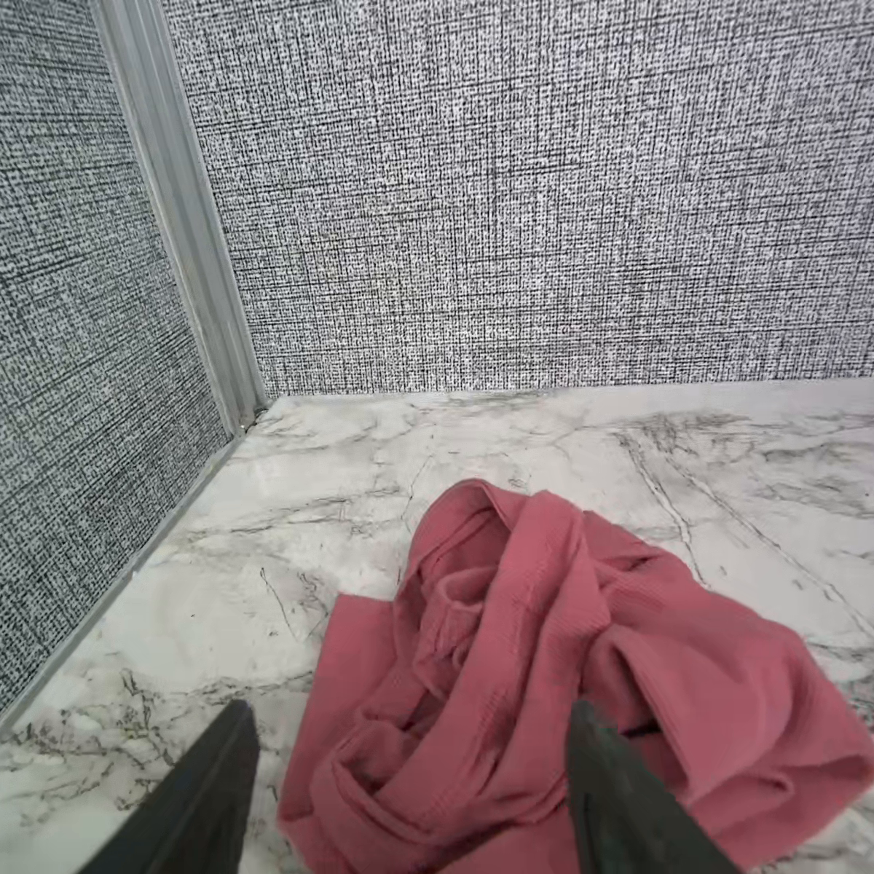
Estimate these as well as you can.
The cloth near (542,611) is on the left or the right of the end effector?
right

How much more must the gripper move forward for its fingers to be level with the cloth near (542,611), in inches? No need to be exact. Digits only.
3

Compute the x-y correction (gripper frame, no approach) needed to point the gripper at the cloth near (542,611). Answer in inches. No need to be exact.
right: 2 / down: 2

